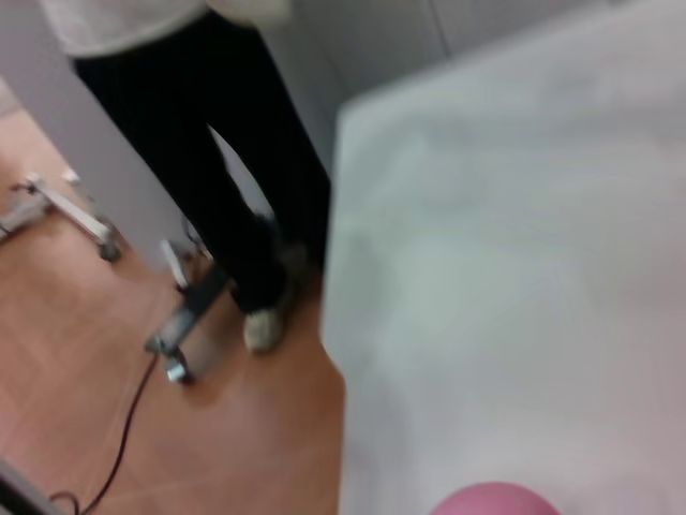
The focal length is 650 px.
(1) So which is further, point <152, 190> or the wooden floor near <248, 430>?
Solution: Point <152, 190> is the farther one.
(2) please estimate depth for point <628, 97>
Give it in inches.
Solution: That's 25.4in.
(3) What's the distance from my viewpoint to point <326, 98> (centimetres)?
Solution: Looks like 199.0cm.
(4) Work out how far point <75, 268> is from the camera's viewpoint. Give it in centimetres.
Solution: Somewhere near 285.8cm.
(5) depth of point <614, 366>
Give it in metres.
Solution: I'd say 0.421m.
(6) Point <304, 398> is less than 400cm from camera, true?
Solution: Yes
